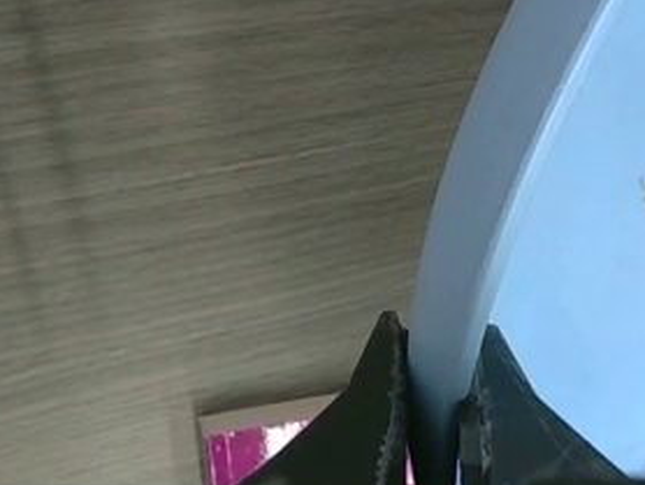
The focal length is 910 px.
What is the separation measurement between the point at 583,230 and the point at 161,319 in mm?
188

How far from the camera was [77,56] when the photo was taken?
0.30m

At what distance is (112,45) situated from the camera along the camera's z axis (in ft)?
0.99

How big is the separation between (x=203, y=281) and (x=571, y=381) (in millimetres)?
168

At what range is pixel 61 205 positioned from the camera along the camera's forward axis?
0.990ft

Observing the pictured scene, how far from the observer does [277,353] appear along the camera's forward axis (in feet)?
1.05

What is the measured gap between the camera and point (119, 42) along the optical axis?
0.988ft

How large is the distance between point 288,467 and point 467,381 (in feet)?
0.11

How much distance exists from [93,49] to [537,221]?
0.20m

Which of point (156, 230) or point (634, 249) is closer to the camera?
point (634, 249)

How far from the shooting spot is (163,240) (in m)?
0.31

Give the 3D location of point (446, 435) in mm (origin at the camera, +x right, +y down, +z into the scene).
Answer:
(16, 25, 116)

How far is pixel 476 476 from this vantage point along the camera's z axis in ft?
0.28

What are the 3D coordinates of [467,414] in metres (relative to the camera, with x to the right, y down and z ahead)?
(0.016, 0.019, 0.102)

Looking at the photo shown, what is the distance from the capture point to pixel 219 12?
306 millimetres

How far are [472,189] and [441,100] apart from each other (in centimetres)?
22.3

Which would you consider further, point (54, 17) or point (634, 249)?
point (54, 17)

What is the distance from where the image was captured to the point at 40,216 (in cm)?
30.1

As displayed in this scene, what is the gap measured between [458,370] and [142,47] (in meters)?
0.22

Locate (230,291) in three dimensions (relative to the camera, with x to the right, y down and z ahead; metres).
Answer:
(-0.030, 0.016, 0.314)

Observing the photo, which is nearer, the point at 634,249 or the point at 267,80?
the point at 634,249
